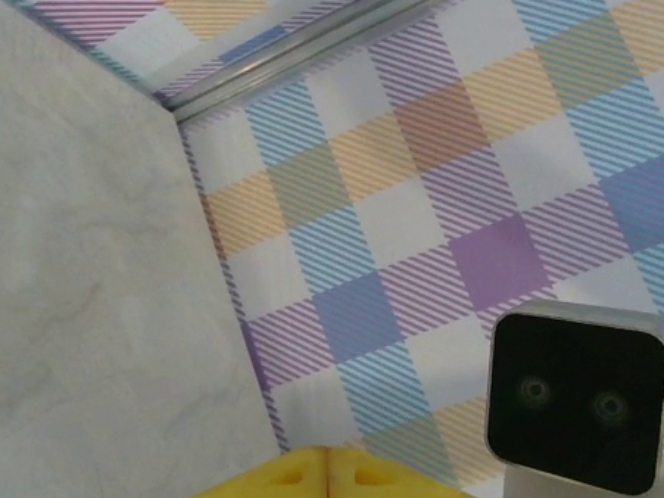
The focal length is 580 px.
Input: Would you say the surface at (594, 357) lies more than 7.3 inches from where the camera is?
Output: No.
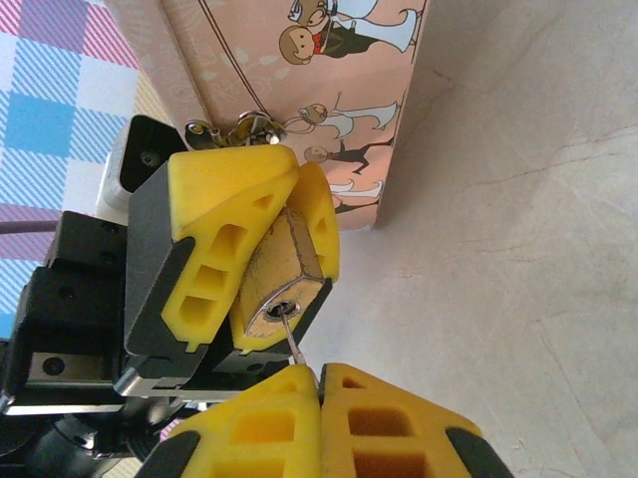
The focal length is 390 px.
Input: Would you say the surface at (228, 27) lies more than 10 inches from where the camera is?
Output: No.
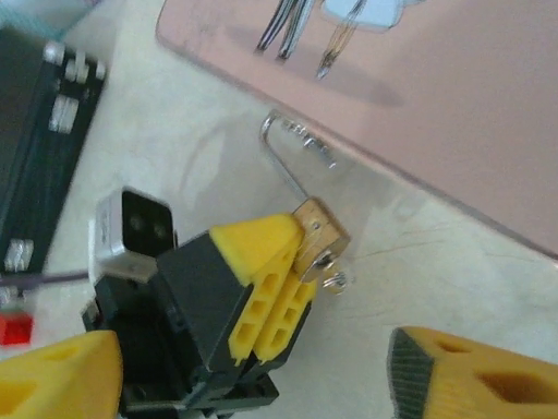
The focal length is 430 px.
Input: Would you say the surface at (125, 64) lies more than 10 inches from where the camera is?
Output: Yes.
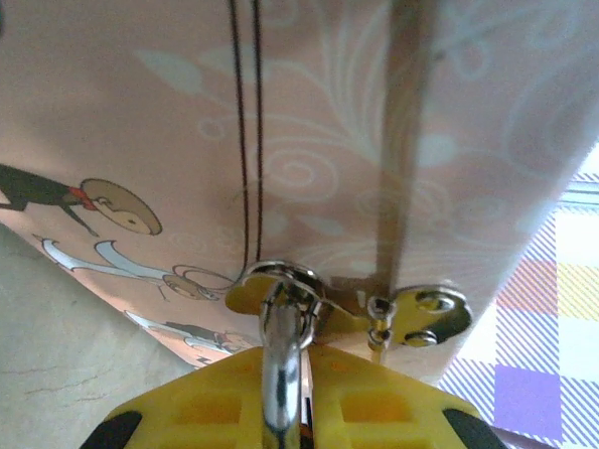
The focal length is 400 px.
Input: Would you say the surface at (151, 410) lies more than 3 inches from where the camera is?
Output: No.
